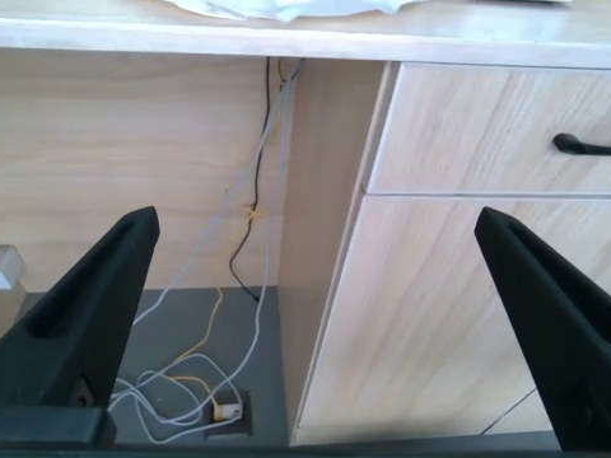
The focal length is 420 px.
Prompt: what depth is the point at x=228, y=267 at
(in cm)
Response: 116.1cm

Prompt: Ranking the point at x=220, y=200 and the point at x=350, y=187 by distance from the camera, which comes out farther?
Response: The point at x=220, y=200

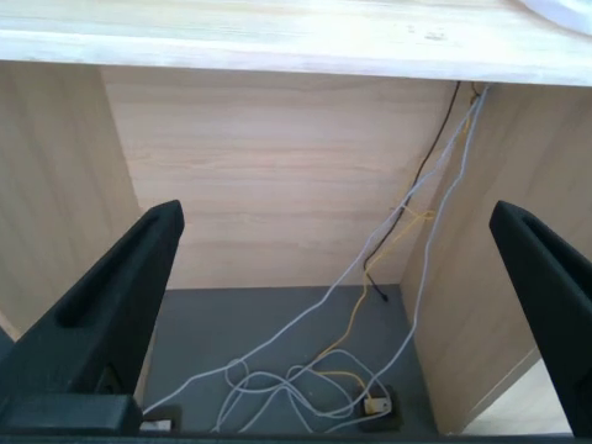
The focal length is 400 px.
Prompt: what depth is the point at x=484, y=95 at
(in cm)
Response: 76.3cm

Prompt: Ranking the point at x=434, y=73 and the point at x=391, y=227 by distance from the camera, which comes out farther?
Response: The point at x=391, y=227

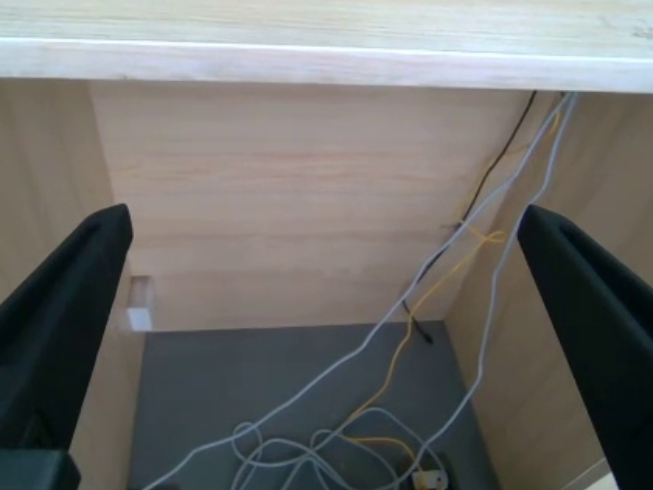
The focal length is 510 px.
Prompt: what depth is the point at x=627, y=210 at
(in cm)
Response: 71.8cm

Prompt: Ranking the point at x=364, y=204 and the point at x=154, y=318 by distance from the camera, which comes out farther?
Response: The point at x=154, y=318

